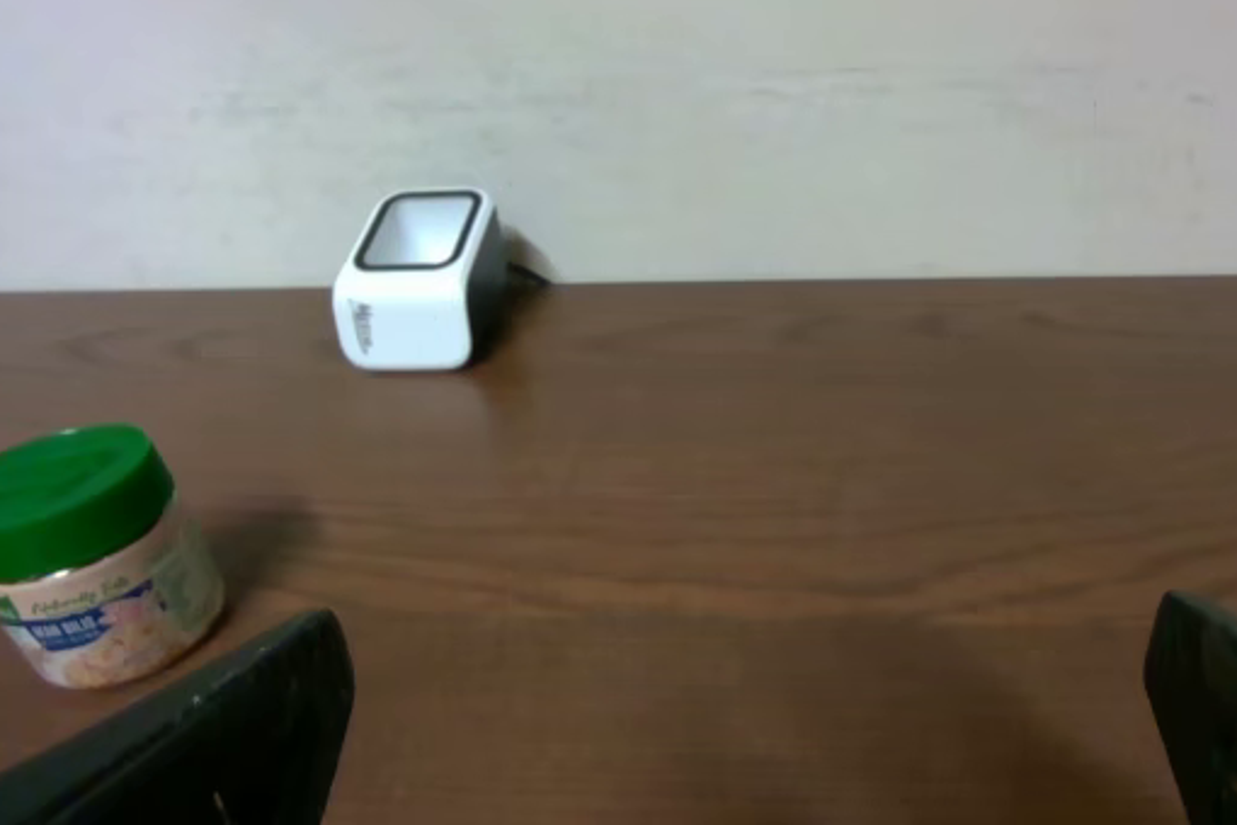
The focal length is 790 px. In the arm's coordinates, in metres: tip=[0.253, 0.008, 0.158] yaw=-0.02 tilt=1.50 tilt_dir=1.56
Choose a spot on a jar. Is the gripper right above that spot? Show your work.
Jar: at (95, 578)
Spot straight below the gripper: below the image
Gap right in the image ~ -0.237 m
Gap up in the image ~ 0.142 m
Image right, in the arm's axes = (cos(yaw), sin(yaw)) = (cos(-0.02), sin(-0.02)) = (1.000, -0.020)
Image up, in the arm's axes = (-sin(yaw), cos(yaw)) = (0.020, 1.000)
Move = gap right * image right + gap up * image up = -0.237 * (1.000, -0.020) + 0.142 * (0.020, 1.000) = (-0.234, 0.147) m
Goal = tip + move = (0.253, 0.008) + (-0.234, 0.147) = (0.019, 0.155) m
Distance to move = sqrt((-0.234)**2 + 0.147**2) = 0.276 m
Lined up (within 0.02 m)? 0.276 >= 0.02, so no
